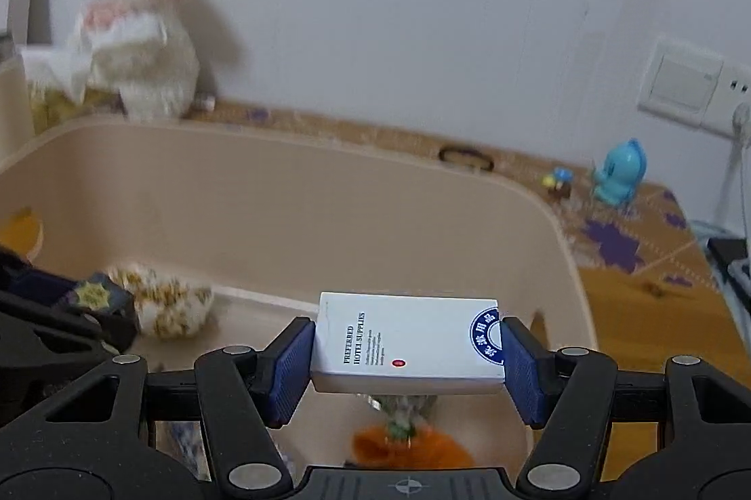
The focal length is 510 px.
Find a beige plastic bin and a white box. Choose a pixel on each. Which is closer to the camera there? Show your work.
Beige plastic bin: pixel (269, 217), depth ≈ 29.6 cm
White box: pixel (375, 343), depth ≈ 13.1 cm
Compare the depths: 13.1 < 29.6
Answer: white box
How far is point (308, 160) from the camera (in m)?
0.276
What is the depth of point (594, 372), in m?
0.087
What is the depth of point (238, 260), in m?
0.313
